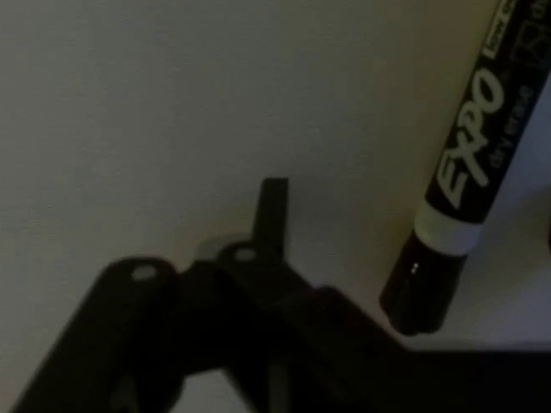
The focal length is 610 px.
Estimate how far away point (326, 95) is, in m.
0.16
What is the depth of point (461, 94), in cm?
15.6
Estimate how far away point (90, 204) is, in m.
0.17
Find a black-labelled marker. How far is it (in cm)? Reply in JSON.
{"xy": [507, 78], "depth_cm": 13.8}
